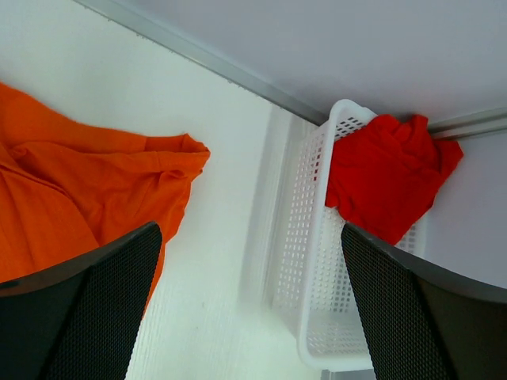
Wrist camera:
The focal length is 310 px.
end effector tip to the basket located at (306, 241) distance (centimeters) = 25.9
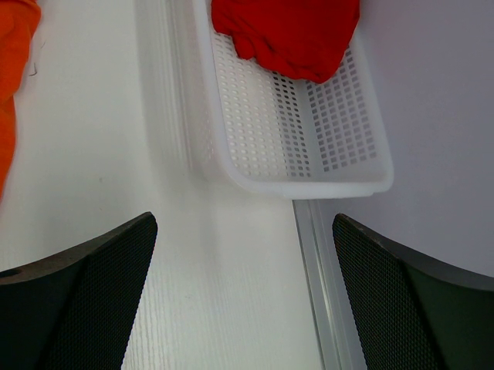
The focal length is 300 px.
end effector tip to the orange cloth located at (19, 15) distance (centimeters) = 28.3
